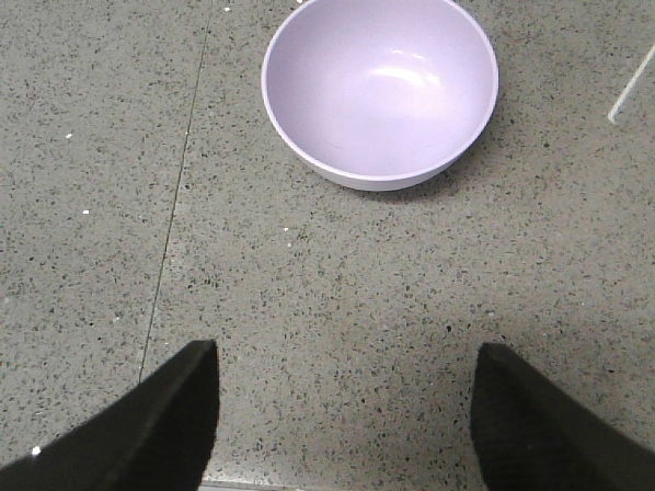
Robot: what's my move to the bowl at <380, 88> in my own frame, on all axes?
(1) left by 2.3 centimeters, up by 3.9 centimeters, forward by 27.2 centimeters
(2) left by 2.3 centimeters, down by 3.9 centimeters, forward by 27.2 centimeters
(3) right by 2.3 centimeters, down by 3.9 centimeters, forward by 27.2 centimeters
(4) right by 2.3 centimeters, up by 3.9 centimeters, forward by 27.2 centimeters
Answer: 4
